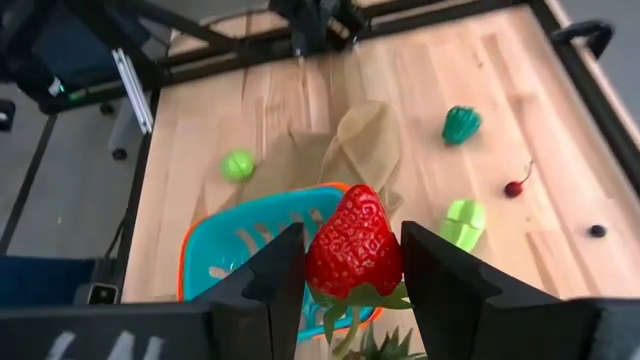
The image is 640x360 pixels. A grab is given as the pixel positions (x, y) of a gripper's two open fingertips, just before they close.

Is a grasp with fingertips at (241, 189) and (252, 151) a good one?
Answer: Yes

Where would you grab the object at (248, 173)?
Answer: [[225, 184], [258, 155]]

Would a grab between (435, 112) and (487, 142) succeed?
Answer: Yes

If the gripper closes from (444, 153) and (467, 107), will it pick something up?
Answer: Yes

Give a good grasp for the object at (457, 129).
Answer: [[436, 126], [484, 135]]

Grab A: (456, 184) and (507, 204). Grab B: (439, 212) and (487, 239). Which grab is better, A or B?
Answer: B

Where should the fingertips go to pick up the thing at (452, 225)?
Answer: [[438, 213], [488, 238]]

